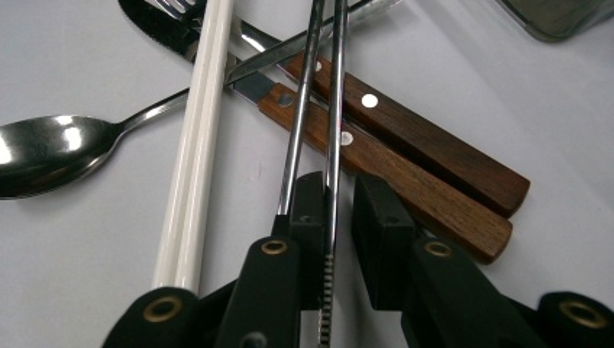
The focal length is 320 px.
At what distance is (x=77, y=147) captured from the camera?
0.120 metres

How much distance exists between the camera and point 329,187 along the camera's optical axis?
0.293 ft

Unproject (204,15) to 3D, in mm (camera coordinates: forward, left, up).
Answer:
(133, 43, 68)

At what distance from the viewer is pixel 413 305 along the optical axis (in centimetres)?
6.4

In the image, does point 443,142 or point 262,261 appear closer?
point 262,261

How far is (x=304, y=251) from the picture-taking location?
70 mm

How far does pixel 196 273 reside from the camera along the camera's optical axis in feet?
0.334

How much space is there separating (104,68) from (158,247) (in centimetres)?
8.9

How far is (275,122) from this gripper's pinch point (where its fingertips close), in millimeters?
37

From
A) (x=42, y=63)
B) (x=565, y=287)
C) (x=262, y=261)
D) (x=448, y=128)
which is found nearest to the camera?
(x=262, y=261)

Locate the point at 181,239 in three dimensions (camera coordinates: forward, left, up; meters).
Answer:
(0.104, 0.041, -0.022)

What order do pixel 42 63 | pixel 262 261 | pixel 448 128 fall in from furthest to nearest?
pixel 42 63, pixel 448 128, pixel 262 261

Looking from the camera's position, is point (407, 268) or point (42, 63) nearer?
point (407, 268)

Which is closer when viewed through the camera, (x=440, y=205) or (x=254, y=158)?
(x=440, y=205)

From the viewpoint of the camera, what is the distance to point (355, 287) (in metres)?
0.102

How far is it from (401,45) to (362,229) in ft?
0.302

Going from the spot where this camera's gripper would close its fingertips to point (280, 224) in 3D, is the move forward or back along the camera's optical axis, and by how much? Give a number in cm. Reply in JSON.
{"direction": "back", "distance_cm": 3.2}

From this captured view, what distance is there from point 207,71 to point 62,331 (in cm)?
10.3

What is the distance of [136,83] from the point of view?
137 millimetres

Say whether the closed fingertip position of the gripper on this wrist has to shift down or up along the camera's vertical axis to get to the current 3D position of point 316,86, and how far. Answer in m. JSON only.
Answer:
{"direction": "up", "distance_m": 0.041}

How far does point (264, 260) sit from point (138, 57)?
127 millimetres

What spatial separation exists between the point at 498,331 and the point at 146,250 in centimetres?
10.6

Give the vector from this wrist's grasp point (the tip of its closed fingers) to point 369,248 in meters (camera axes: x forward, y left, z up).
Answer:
(-0.036, -0.007, -0.012)

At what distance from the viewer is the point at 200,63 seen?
4.87 inches

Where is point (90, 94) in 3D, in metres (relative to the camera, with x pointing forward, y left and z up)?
(0.137, 0.095, 0.035)

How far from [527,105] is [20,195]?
18.9 centimetres

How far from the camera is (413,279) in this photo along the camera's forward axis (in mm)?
64
